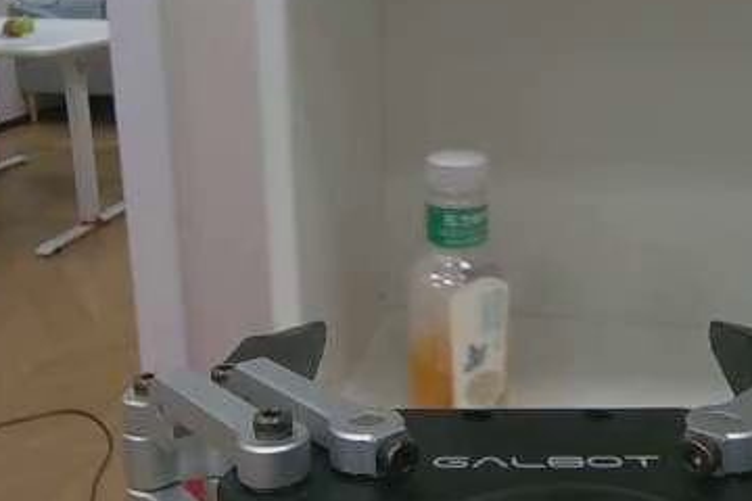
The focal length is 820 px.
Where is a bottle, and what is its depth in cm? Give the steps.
Position in the image: (458, 289)
Edges: (410, 278), (500, 278)
Apparent size = 500 - 410 = 90 px
True size ≈ 5.9 cm
Distance = focal length · true size / apparent size = 820 · 5.9 / 90 = 53.8 cm
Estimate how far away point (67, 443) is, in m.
1.833
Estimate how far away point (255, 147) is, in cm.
77.7
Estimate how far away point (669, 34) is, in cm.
68.9
